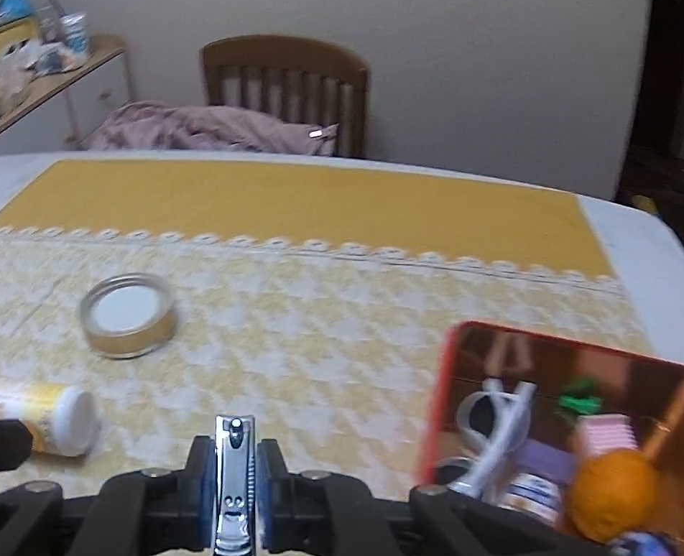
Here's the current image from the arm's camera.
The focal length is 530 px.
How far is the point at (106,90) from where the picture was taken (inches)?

43.7 in

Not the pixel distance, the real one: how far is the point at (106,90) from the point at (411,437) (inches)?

43.8 in

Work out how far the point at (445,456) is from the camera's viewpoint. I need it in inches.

12.2 in

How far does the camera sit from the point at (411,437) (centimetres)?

32.7 cm

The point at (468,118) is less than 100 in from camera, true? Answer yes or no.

yes

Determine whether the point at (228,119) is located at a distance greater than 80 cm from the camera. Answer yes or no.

yes

